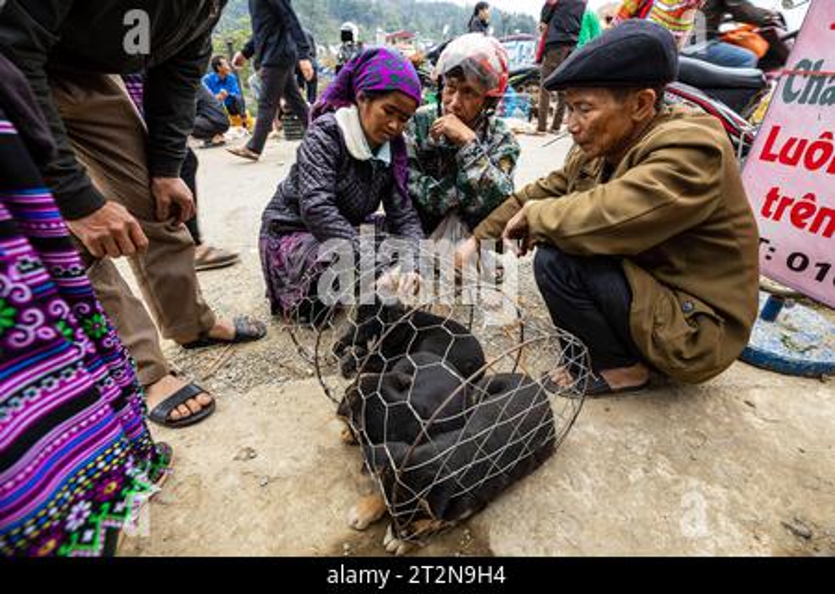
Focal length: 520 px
<question>what is distance of the black trousers located at (589, 303) to the camera</question>
<answer>128 cm</answer>
<question>what is distance of the man's rubber sandal located at (589, 387) to the camera</question>
<answer>136 cm</answer>
<question>what is distance of the flip flop located at (242, 335) to the camera</question>
<answer>155 cm</answer>
<question>what is distance of the motorcycle helmet located at (477, 62) to the camera</question>
<answer>144 cm</answer>
<question>what is distance of the older man with beret to the camera</question>
<answer>112 cm</answer>
<question>what is distance of the surface at (602, 212) to the camera</question>
<answer>114 cm</answer>
